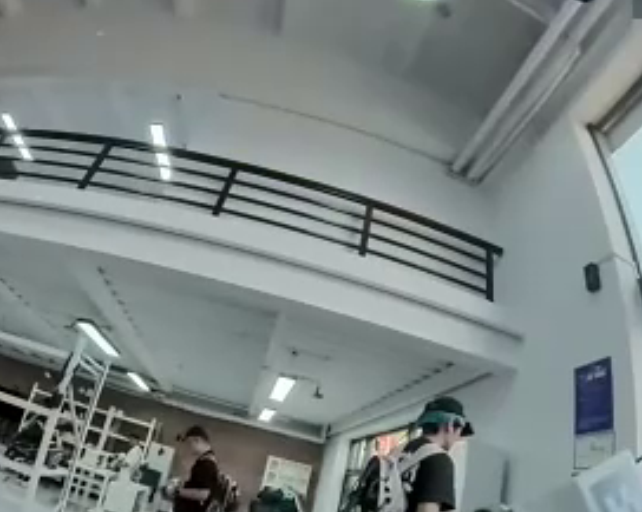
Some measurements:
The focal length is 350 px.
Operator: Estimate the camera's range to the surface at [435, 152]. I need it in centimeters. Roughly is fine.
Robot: about 415 cm
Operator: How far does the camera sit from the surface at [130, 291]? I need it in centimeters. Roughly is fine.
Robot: about 345 cm
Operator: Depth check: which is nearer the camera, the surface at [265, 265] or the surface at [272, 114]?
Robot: the surface at [265, 265]
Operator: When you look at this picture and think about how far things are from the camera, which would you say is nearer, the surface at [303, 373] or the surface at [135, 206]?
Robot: the surface at [135, 206]
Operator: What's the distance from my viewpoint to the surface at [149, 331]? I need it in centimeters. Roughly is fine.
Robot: about 428 cm
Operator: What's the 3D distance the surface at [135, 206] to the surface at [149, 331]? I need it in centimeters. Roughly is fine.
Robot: about 234 cm
